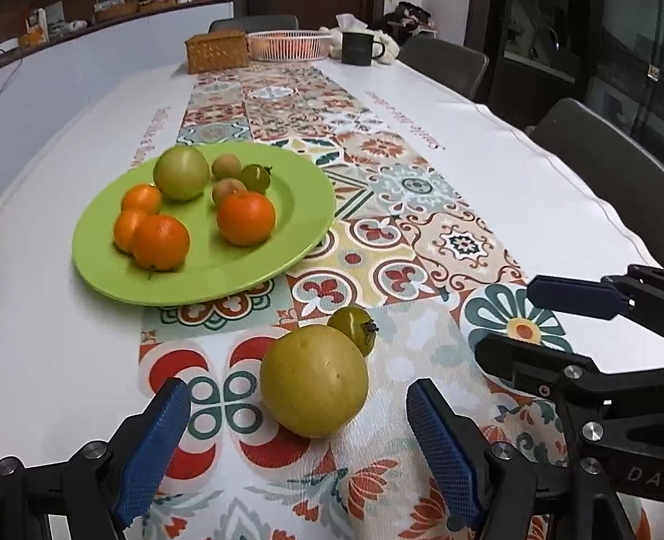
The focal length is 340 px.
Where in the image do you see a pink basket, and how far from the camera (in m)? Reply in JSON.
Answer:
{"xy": [287, 45], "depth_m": 0.772}

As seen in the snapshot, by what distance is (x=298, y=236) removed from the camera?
231 mm

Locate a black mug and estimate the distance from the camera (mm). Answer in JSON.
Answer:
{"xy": [358, 48], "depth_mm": 768}

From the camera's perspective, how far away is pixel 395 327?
20.4cm

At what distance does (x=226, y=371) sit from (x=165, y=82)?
0.804 metres

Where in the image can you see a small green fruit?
[353, 329]

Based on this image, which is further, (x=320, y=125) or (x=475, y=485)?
(x=320, y=125)

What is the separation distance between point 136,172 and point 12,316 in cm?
18.4

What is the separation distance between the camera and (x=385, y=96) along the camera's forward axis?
0.574 metres

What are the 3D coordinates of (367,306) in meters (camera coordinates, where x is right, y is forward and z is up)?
(0.022, 0.214, -0.023)

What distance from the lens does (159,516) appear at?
0.112 meters

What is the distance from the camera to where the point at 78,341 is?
0.570 feet

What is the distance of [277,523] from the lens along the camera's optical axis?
119 mm

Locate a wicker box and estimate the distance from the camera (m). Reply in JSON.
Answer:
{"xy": [216, 50], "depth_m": 0.696}

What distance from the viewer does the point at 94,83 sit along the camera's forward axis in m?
1.343

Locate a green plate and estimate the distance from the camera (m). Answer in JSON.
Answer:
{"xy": [214, 272], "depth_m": 0.206}

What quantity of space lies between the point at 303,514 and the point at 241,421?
5.7cm

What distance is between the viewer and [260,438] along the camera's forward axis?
14.9 centimetres

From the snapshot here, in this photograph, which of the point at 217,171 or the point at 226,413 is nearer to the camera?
the point at 226,413

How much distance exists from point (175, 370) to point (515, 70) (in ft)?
7.812

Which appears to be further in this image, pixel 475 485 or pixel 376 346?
pixel 376 346

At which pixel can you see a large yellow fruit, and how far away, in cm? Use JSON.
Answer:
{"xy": [314, 382], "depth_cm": 13.1}

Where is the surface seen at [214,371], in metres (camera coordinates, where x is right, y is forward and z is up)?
(-0.064, 0.173, -0.056)
